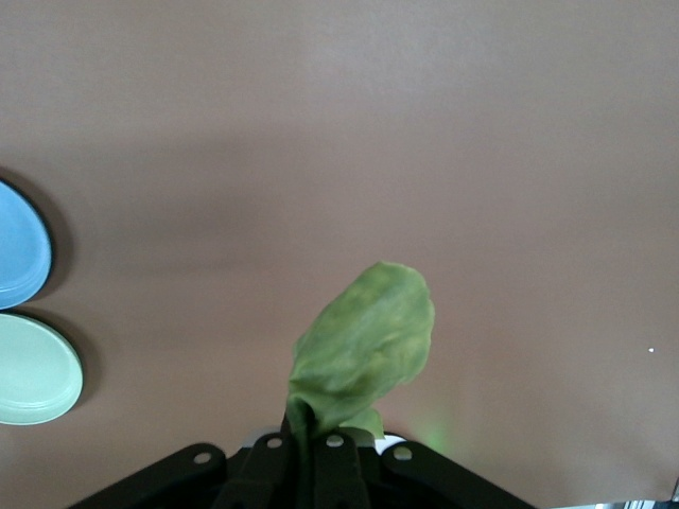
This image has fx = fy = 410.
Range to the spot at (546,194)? In camera coordinates, the spot at (546,194) has a depth of 57.5cm.
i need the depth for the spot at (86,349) Seen from the camera, the spot at (86,349) lies at a depth of 61.3cm.
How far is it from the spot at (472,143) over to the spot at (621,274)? The Euclidean distance from the spot at (472,143) to the spot at (621,274) measures 33.0cm.
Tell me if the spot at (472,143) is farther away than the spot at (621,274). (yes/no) no
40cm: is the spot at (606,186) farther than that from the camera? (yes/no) yes
